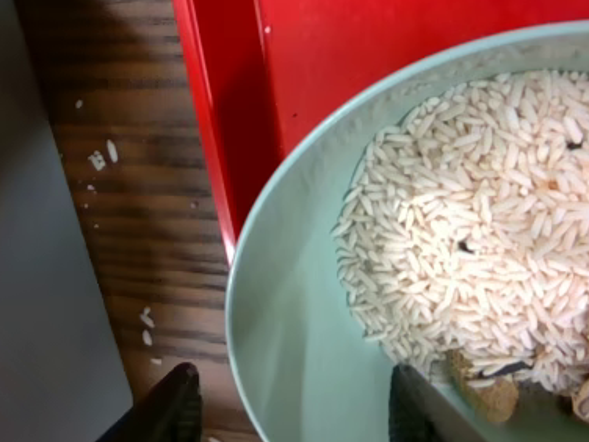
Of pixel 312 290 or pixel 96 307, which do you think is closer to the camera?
pixel 312 290

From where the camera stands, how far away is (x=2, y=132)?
0.454 feet

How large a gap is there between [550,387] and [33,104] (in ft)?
0.54

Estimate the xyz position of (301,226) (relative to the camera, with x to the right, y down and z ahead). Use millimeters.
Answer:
(2, 1, 116)

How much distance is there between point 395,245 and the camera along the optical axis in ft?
0.44

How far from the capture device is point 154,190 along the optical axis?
15.7 cm

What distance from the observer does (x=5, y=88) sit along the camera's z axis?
0.14m

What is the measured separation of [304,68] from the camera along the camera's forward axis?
12.9 centimetres

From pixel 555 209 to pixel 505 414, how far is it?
0.208ft

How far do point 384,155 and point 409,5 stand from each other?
3.6 centimetres

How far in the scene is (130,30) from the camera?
0.454ft

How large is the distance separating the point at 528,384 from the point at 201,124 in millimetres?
109

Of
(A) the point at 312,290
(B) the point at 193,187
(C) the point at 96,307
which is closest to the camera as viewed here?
(A) the point at 312,290

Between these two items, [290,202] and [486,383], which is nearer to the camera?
[290,202]

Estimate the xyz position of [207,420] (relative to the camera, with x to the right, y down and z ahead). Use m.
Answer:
(-0.032, 0.074, 0.192)

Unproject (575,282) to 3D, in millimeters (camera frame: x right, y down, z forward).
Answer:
(66, 14, 119)

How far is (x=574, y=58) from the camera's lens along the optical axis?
99 millimetres

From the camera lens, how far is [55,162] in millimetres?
157

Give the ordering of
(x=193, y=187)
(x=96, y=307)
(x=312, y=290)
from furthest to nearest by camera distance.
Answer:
1. (x=96, y=307)
2. (x=193, y=187)
3. (x=312, y=290)

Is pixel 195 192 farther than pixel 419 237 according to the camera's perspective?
Yes

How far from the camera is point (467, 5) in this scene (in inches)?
4.48

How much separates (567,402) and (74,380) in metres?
0.15

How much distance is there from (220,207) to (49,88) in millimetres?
71
